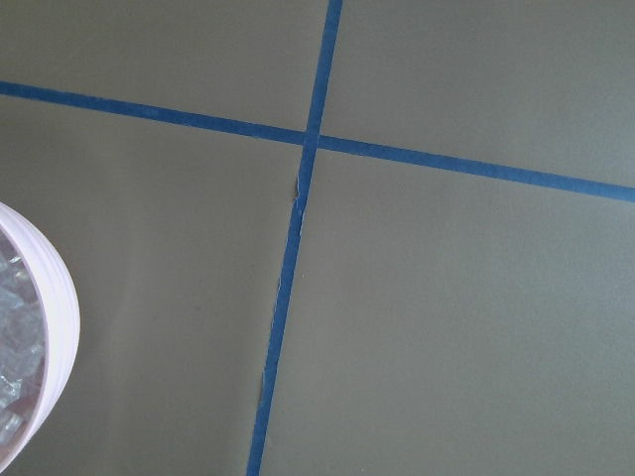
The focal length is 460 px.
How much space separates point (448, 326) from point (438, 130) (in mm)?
147

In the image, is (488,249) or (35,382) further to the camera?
(488,249)

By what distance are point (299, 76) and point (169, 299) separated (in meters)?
0.194

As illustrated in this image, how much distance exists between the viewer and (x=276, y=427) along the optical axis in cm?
35.2

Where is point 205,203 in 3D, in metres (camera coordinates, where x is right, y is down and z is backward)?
(-0.085, -0.025, -0.346)

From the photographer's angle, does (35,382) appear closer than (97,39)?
Yes

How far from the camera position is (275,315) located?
0.348 meters

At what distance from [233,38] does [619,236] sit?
0.323 metres

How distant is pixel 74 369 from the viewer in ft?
1.157

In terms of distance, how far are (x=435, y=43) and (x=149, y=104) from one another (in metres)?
0.217

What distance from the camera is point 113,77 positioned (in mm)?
343

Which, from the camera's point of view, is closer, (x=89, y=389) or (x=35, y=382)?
(x=35, y=382)

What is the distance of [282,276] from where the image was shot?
1.138ft

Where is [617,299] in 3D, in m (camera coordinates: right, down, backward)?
(0.224, 0.048, -0.344)

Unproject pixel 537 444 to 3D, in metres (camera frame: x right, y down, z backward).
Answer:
(0.167, 0.159, -0.349)

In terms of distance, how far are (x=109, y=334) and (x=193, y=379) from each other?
0.239 feet

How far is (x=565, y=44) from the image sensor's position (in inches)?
13.24

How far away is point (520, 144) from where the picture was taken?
34.0cm

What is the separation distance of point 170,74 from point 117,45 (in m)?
0.045

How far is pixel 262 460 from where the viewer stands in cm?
35.3

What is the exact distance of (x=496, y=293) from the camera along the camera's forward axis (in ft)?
1.132
